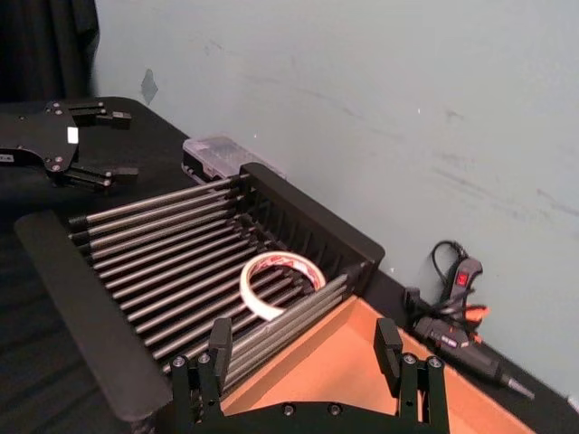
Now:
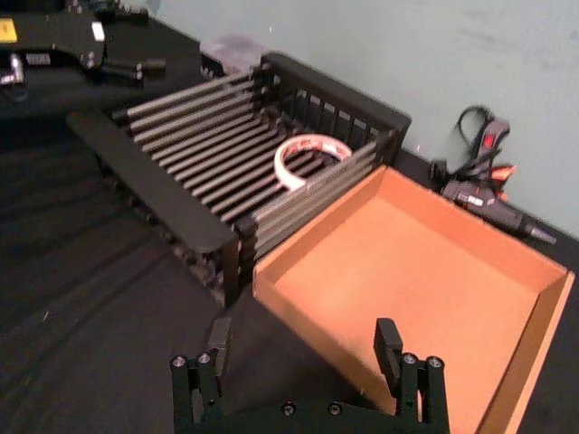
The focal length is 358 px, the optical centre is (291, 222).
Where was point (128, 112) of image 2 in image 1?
[88, 218]
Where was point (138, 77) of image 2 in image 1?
[106, 183]
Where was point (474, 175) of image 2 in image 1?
[447, 314]
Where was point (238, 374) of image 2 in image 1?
out of view
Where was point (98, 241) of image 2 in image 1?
[18, 364]
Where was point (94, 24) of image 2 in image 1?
[70, 128]
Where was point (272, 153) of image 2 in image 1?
[240, 267]
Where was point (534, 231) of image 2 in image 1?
[511, 382]
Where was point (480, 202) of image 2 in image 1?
[454, 344]
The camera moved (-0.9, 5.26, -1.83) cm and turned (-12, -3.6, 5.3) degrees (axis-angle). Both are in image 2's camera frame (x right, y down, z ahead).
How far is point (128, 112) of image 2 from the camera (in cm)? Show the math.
In image 1: (88, 218)
Lens distortion: small
With the camera's turn undone = (88, 218) rotated by (12, 3.6, -5.3) degrees = (110, 161)
Disparity in y = 161 − 112 = 49 px
Pixels from centre = 161 − 222 = -61 px
Depth = (focal length × move down − pixels from centre × move ahead) ÷ disparity = (358 × 5.26 − (-61) × (-1.83)) ÷ 49 = (1883.08 − 111.63) ÷ 49 = 1771.45 ÷ 49 = 36.2 cm
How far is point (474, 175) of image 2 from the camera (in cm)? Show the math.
In image 1: (447, 314)
Lens distortion: small
With the camera's turn undone = (447, 314) rotated by (12, 3.6, -5.3) degrees = (474, 223)
Disparity in y = 223 − 175 = 48 px
Pixels from centre = 223 − 222 = 1 px
Depth = (focal length × move down − pixels from centre × move ahead) ÷ disparity = (358 × 5.26 − 1 × (-1.83)) ÷ 48 = (1883.08 − (-1.83)) ÷ 48 = 1884.91 ÷ 48 = 39.3 cm
